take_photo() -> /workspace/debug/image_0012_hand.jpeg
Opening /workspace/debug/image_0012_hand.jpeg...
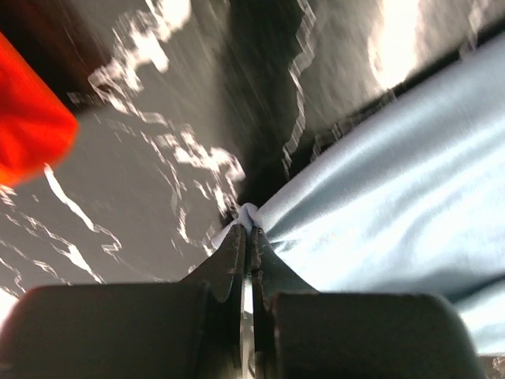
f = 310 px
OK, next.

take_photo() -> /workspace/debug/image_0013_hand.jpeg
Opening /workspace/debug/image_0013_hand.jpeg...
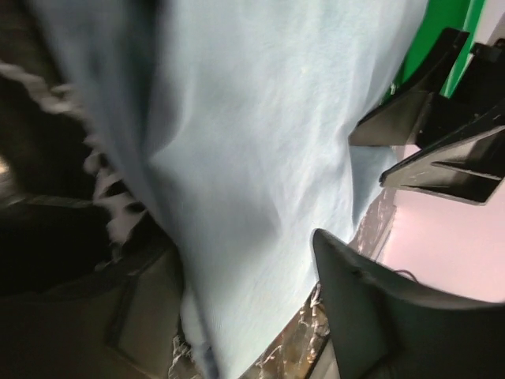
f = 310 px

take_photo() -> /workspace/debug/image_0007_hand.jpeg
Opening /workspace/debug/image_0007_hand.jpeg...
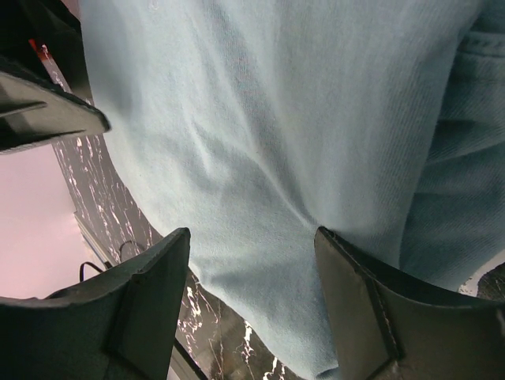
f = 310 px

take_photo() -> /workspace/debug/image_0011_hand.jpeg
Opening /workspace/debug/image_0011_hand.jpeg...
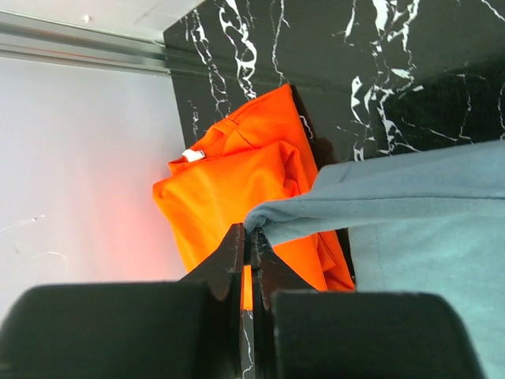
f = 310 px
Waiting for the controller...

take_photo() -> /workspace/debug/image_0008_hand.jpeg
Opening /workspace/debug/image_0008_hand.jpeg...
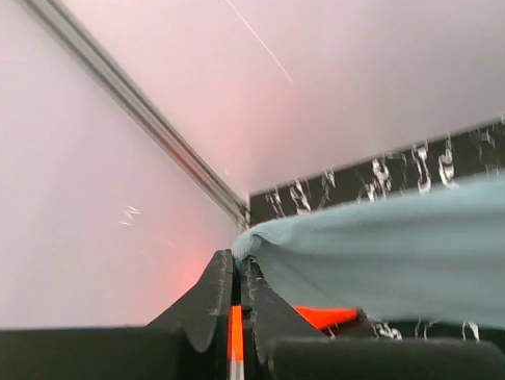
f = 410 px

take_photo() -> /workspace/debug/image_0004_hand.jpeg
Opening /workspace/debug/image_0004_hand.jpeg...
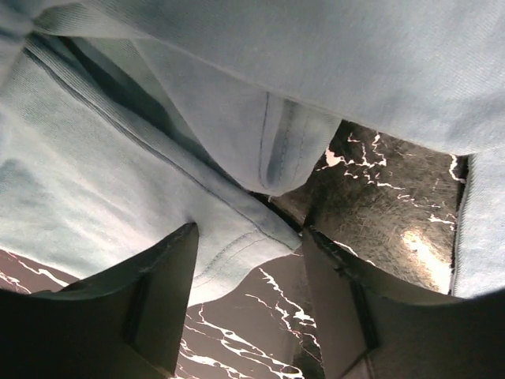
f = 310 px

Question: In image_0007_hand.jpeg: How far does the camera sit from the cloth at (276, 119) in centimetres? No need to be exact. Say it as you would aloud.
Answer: thirteen centimetres

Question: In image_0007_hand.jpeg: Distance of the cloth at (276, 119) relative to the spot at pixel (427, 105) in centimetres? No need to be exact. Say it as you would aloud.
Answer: six centimetres

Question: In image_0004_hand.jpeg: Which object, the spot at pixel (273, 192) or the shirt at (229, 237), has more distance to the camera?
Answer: the shirt at (229, 237)

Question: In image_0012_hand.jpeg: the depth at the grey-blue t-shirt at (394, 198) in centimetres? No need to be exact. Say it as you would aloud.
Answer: thirteen centimetres

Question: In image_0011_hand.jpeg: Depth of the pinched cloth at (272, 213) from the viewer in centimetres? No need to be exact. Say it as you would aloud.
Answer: fourteen centimetres

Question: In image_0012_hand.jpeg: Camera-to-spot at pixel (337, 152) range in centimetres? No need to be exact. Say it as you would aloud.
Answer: twelve centimetres

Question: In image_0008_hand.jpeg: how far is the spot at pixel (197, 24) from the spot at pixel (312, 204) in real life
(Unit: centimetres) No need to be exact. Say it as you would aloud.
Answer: thirty-nine centimetres

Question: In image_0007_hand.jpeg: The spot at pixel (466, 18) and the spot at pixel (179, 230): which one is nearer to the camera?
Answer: the spot at pixel (466, 18)

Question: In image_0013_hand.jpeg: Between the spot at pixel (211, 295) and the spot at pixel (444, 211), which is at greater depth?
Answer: the spot at pixel (444, 211)

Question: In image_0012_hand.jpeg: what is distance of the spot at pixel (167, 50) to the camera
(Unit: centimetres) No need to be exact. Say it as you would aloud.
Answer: eleven centimetres

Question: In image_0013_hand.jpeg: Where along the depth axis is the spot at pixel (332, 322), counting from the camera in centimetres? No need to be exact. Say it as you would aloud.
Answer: eleven centimetres

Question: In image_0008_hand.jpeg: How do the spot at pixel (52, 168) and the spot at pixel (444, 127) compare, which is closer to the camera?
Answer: the spot at pixel (52, 168)

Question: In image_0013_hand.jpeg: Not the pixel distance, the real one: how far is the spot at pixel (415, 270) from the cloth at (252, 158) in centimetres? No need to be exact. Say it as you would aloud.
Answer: ninety-five centimetres

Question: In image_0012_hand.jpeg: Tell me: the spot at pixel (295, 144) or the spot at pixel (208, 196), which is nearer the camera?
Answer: the spot at pixel (295, 144)

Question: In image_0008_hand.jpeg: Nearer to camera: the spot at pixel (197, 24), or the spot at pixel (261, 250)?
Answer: the spot at pixel (261, 250)

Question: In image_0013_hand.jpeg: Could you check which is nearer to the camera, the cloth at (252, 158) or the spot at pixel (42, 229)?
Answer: the spot at pixel (42, 229)

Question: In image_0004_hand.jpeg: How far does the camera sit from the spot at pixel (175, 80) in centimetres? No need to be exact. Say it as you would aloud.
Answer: eleven centimetres

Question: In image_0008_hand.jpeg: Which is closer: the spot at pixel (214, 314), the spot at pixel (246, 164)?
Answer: the spot at pixel (214, 314)

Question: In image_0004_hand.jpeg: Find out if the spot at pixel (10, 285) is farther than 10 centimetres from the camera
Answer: yes

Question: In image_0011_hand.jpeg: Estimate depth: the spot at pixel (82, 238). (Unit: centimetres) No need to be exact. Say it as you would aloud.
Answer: thirty-two centimetres

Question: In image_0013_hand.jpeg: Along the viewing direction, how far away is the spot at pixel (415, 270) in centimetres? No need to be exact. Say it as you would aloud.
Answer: ninety-one centimetres

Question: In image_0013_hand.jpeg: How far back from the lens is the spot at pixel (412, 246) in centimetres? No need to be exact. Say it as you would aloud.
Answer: eighty-nine centimetres

